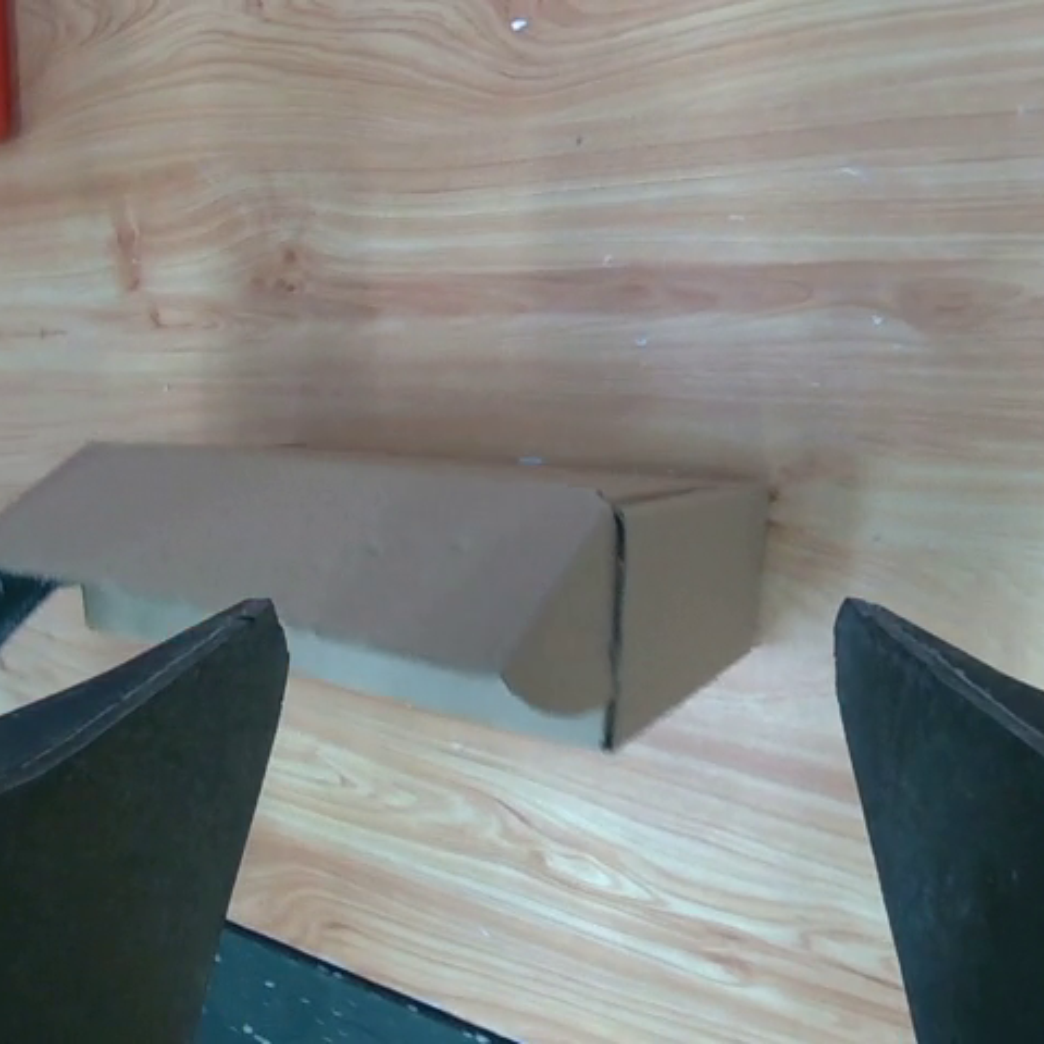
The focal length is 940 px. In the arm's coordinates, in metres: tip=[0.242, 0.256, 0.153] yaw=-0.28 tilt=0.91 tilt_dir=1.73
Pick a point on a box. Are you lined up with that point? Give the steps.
Box: pixel (518, 597)
Spot straight below the gripper: (677, 575)
Error right in the image ≈ -0.012 m
Error up in the image ≈ 0.001 m
Image right, in the arm's axes = (cos(yaw), sin(yaw)) = (cos(-0.28), sin(-0.28)) = (0.961, -0.276)
Image up, in the arm's axes = (-sin(yaw), cos(yaw)) = (0.276, 0.961)
Move = error right * image right + error up * image up = -0.012 * (0.961, -0.276) + 0.001 * (0.276, 0.961) = (-0.011, 0.004) m
Target = tip + move = (0.242, 0.256) + (-0.011, 0.004) = (0.231, 0.260) m
Length of the move = sqrt((-0.011)^2 + 0.004^2) = 0.012 m
Lined up (within 0.02 m)? 0.012 < 0.02, so yes
